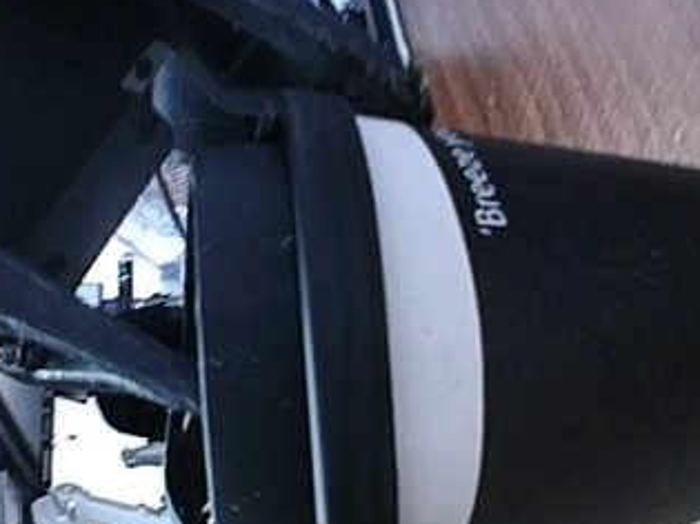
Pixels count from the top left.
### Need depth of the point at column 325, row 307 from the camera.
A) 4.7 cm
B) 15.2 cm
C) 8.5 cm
C) 8.5 cm

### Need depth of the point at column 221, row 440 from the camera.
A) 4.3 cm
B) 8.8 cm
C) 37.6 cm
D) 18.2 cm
B) 8.8 cm

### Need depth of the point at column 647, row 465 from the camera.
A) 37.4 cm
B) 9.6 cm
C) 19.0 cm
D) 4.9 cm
B) 9.6 cm

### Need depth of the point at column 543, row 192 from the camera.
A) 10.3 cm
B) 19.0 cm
A) 10.3 cm

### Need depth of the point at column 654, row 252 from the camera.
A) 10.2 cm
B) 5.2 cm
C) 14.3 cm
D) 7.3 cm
A) 10.2 cm

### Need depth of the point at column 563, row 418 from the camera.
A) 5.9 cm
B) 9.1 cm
B) 9.1 cm

